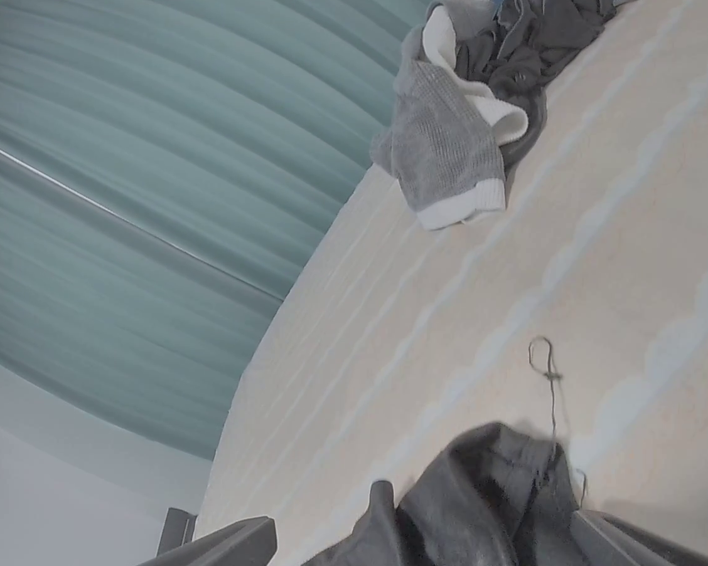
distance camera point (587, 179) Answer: Its depth is about 16.0 cm.
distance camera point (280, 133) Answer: Its depth is about 143.7 cm.
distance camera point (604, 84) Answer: Its depth is about 19.1 cm.
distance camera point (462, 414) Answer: Its depth is about 15.1 cm.
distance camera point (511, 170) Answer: Its depth is about 24.5 cm.
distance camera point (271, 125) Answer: Its depth is about 142.0 cm.
